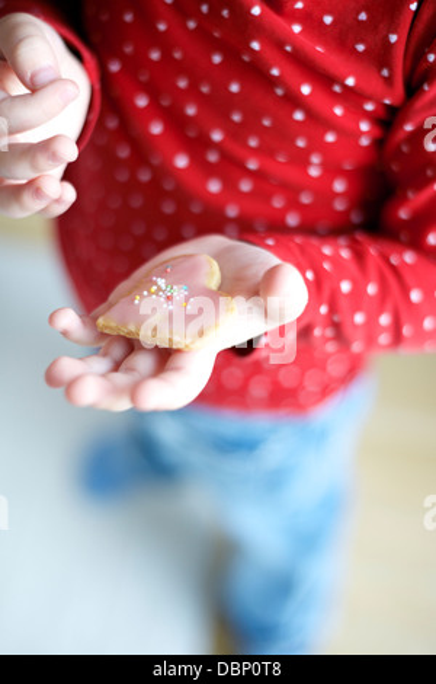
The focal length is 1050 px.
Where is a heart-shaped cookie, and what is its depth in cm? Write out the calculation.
Position in the image: (173, 306)
Endpoints: (99, 329), (227, 294)
Size in the image = √((227 − 99)² + (329 − 294)²) = 133 px
True size ≈ 5.5 cm
Distance = focal length × true size / size in the image = 1050 × 5.5 / 133 = 43.4 cm
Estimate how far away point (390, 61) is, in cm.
48.5
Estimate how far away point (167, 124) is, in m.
0.55
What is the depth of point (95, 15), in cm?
55.1
